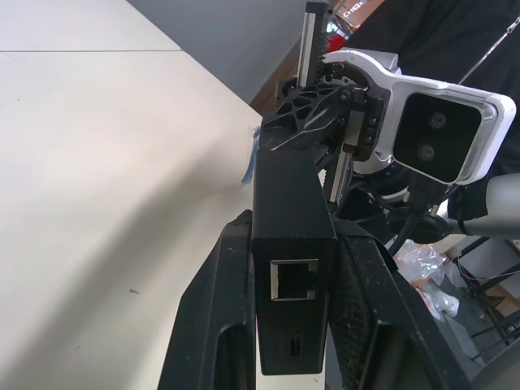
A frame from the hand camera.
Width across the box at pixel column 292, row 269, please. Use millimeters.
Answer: 18
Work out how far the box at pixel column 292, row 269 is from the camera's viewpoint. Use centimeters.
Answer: 7.4
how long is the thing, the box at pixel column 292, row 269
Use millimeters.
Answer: 67
